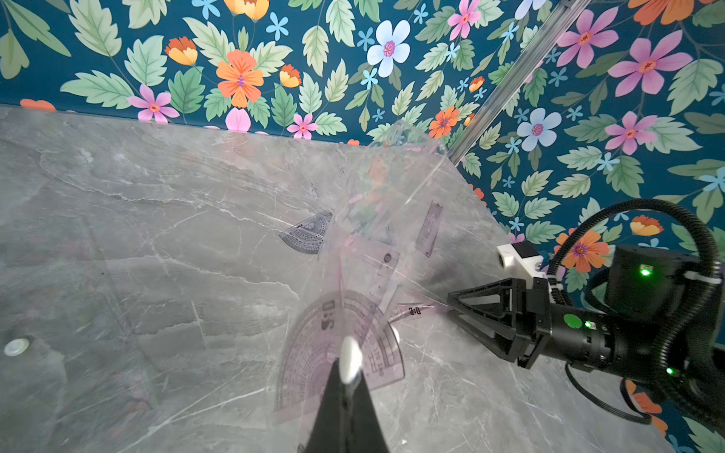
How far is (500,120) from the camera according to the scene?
0.658m

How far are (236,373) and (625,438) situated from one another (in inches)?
22.18

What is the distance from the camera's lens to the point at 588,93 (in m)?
0.510

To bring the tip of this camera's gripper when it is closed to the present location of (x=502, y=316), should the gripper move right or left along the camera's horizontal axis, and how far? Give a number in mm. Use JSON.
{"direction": "right", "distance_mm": 174}

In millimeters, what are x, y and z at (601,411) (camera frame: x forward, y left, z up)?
(390, -389, -266)

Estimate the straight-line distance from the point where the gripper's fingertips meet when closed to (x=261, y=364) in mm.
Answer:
200

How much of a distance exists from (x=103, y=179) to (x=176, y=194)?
77 mm

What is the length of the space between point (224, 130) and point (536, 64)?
68.4 cm

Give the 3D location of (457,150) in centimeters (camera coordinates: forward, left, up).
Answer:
(74.0, -31.3, 21.3)

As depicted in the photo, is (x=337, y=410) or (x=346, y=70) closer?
(x=337, y=410)

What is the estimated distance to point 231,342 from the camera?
25.7 centimetres

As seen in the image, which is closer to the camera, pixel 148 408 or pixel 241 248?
pixel 148 408

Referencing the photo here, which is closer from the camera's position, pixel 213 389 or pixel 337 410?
pixel 337 410

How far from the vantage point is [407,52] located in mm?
485

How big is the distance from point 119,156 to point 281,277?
0.262 metres

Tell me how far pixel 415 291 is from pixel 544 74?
56.6 cm

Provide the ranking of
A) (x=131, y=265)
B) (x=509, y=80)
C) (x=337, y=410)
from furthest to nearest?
(x=509, y=80)
(x=131, y=265)
(x=337, y=410)

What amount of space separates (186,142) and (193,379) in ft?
1.043

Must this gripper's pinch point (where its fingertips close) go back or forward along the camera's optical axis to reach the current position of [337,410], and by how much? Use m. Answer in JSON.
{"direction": "back", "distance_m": 0.026}

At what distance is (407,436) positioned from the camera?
0.268 metres

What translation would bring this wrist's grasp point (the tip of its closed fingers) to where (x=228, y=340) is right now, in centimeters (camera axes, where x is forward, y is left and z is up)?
(16.2, 12.4, -5.6)

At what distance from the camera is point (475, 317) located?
0.310m

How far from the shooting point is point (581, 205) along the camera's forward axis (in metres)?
0.534

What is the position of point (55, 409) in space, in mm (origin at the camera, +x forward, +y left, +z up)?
(188, 220, -128)

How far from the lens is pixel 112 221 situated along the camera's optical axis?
28.2cm

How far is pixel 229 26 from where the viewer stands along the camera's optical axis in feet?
1.188

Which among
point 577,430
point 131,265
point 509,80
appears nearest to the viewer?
point 131,265
